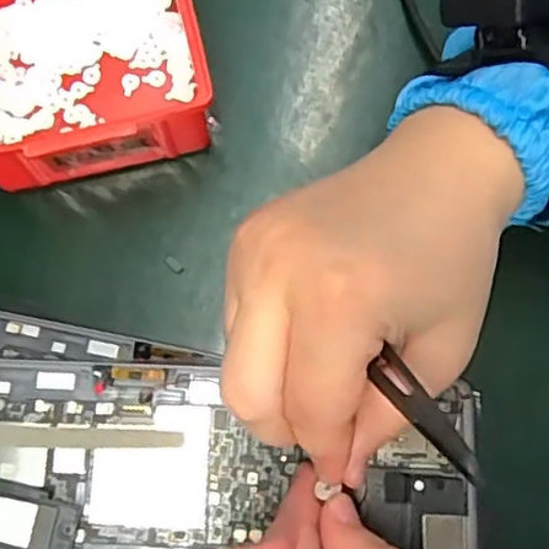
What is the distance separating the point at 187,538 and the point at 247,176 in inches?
7.34

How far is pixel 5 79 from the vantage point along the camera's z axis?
37.3 cm

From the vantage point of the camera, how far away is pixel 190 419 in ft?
0.840

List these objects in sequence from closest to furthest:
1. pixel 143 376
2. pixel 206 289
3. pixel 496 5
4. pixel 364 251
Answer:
pixel 364 251, pixel 496 5, pixel 143 376, pixel 206 289

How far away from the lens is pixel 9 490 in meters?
0.248

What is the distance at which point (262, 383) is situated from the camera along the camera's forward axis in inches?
8.04

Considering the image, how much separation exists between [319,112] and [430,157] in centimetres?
15.2

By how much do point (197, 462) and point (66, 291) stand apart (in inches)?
5.64

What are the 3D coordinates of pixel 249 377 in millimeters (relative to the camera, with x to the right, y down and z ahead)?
(-7, 28, 205)

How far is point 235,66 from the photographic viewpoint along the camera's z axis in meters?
0.377

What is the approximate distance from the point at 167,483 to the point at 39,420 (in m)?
0.049

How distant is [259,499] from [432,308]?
9.4cm

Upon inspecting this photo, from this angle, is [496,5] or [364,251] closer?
[364,251]

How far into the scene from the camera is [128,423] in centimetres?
25.6

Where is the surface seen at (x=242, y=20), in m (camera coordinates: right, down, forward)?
(-0.017, -0.137, 0.384)

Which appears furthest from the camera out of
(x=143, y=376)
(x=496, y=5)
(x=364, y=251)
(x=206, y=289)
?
(x=206, y=289)

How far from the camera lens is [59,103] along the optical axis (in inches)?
14.59

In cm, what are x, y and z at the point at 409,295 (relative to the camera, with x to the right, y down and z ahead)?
(3.7, 0.6, 20.2)

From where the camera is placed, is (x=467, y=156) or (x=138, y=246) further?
(x=138, y=246)

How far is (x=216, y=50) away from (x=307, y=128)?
63 millimetres

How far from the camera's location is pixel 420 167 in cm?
23.1

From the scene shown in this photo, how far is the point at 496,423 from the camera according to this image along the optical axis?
33.6 cm

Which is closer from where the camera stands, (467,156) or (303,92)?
(467,156)
